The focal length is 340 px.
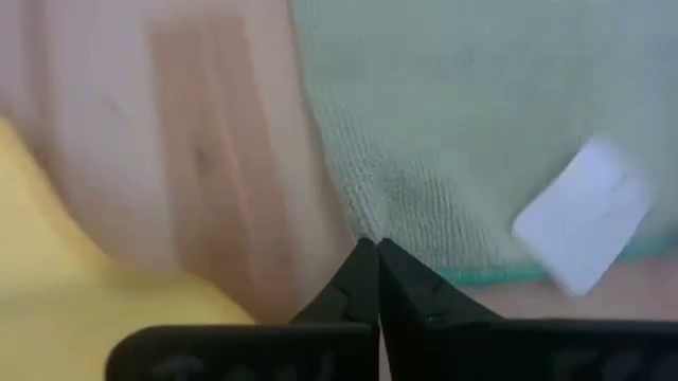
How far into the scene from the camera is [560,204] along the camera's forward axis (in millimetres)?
128

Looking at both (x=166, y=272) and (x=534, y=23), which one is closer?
(x=166, y=272)

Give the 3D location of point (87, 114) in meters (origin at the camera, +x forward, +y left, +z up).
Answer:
(0.122, 0.091, 0.028)

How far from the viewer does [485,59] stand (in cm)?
13.8

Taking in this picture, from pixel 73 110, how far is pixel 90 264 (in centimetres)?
5.6

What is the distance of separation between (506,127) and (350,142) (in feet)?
0.20

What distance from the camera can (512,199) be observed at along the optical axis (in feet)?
0.42

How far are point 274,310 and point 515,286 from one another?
85 millimetres

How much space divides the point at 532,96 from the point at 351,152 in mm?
77

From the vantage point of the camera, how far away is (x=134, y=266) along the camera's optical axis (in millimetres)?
114

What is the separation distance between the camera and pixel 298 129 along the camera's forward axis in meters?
0.13

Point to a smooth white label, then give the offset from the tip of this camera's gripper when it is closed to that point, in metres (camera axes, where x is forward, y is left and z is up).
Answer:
(584, 215), offset (0.019, -0.081, 0.010)

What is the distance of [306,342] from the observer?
0.04m

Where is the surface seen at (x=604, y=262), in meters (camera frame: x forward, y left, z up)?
(0.126, -0.097, -0.026)

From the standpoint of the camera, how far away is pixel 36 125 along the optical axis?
0.12 meters

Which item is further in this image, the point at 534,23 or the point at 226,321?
the point at 534,23

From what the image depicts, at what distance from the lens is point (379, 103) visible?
131 mm
